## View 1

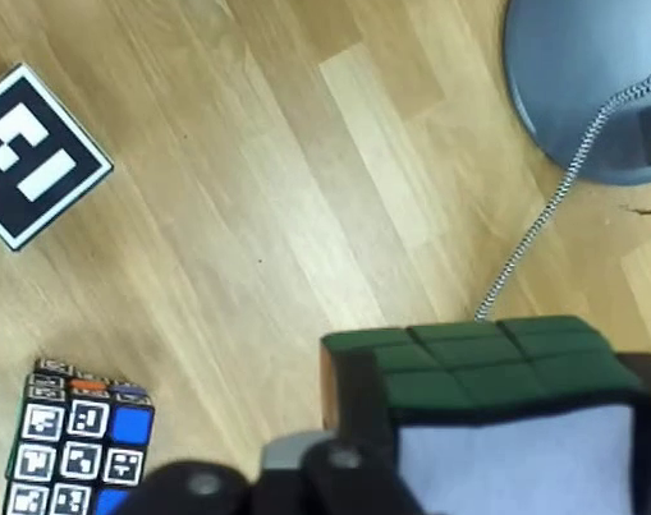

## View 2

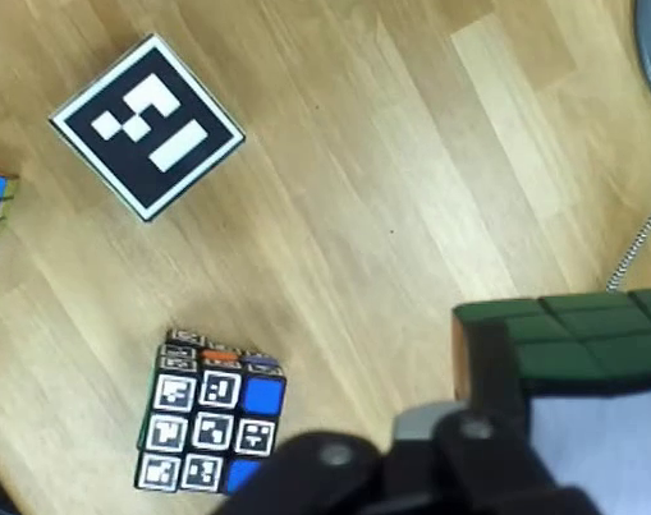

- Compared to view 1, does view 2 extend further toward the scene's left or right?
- left
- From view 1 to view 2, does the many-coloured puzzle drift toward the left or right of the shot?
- right
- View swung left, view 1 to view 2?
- yes
